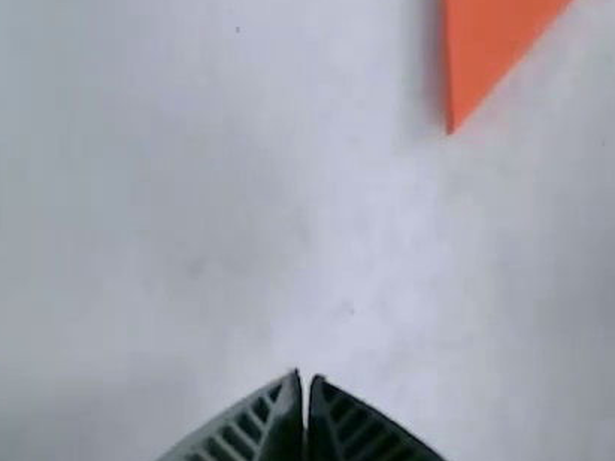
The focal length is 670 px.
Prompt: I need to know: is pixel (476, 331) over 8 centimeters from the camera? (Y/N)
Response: Y

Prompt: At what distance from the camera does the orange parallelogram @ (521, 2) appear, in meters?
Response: The depth is 0.140 meters.

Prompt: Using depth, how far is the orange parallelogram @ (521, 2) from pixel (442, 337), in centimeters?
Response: My estimate is 7.3 centimeters.

